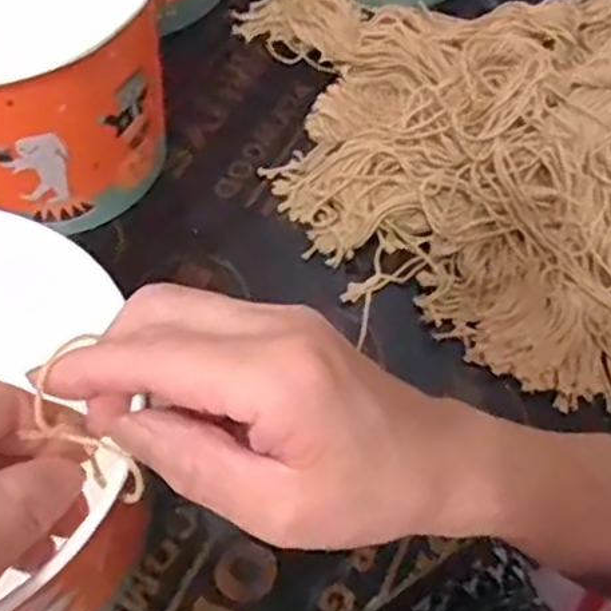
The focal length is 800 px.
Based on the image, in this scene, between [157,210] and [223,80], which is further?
[223,80]

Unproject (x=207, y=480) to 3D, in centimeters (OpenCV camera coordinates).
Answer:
(-2.9, 5.3, 24.8)

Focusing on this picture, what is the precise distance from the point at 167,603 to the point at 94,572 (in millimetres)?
35

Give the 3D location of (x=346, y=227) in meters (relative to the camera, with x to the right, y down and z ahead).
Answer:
(0.025, -0.045, 0.459)

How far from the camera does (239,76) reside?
542mm

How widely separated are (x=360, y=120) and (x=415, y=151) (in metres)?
0.058

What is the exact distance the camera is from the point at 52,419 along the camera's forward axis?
0.269 metres

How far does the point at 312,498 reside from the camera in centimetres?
24.6

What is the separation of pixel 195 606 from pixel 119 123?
0.240 m

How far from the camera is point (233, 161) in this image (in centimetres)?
50.6

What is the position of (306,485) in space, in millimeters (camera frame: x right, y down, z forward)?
(1, 54, 245)

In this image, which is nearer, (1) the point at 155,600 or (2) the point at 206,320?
(2) the point at 206,320

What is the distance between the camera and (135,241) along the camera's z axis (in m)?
0.481

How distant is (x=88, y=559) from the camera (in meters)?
0.372

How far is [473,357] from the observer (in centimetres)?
42.8

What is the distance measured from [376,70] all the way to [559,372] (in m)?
0.230

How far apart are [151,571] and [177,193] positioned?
225mm

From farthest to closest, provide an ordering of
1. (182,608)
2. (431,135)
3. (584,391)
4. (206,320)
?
(431,135) > (584,391) > (182,608) > (206,320)

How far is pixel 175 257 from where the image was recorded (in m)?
0.479

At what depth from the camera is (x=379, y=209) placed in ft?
1.483

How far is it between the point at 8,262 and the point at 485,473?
0.190 m

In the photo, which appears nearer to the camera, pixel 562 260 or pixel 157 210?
pixel 562 260

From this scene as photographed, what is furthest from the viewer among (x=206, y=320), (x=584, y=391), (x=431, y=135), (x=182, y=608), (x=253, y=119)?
(x=253, y=119)
